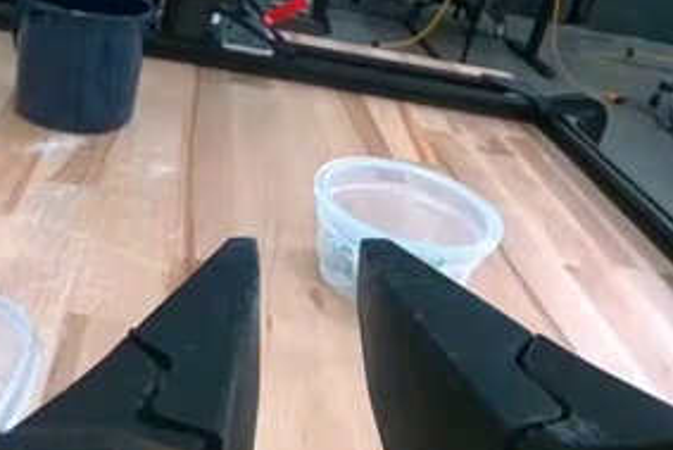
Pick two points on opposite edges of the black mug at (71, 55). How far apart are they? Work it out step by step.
Actual size ≈ 8.4 cm
Edge pixels: (18, 46), (139, 68)
Size in pixels = √((139 - 18)² + (68 - 46)²) = 123 px
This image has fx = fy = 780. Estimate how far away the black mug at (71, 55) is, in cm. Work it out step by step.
Depth = focal length · actual size / size in pixels = 780 · 8.4 / 123 = 53.3 cm
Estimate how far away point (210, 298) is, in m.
0.09
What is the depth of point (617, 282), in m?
0.51
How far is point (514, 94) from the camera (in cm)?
79.7
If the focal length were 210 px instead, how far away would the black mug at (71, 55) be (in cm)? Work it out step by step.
Depth = focal length · actual size / size in pixels = 210 · 8.4 / 123 = 14.3 cm
